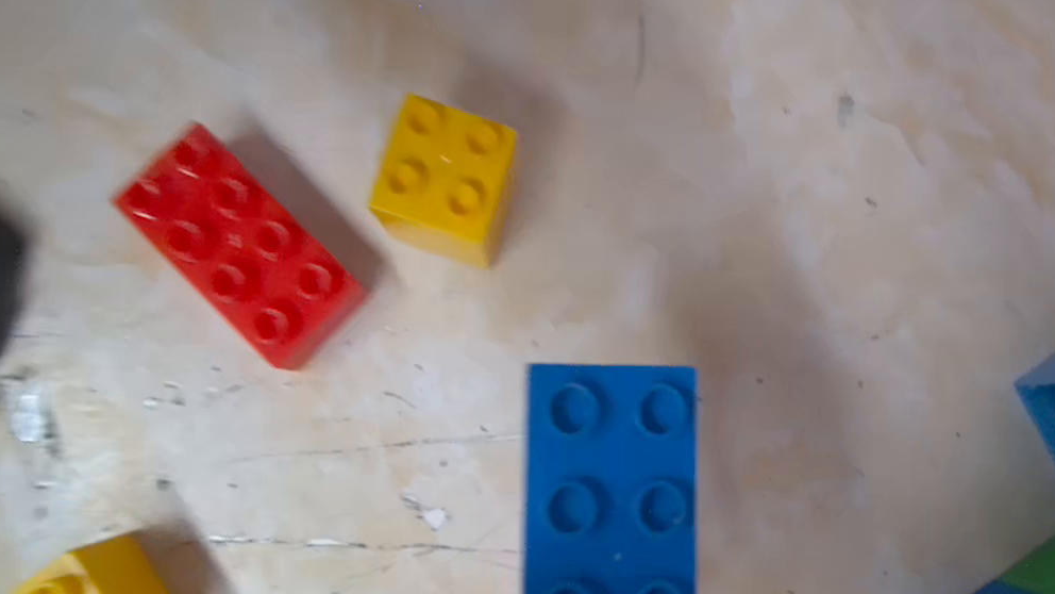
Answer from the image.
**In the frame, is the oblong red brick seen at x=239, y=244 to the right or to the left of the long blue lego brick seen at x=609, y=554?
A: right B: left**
B

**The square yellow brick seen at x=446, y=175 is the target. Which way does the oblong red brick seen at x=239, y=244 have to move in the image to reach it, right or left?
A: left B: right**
B

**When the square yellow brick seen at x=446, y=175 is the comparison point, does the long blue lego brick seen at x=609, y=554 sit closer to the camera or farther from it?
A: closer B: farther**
A

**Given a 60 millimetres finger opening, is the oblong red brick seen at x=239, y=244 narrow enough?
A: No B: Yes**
B

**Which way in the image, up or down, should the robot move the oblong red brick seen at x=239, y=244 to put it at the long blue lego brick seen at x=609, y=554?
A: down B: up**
A

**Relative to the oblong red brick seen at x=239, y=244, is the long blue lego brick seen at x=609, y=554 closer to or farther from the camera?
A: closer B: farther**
A

